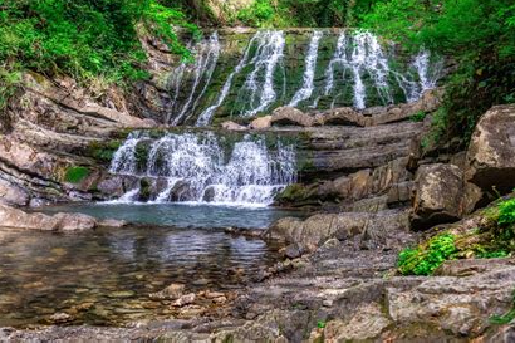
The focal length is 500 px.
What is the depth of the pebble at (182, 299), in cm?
603.1
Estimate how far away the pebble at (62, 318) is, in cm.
551.2
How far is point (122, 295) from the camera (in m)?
6.453
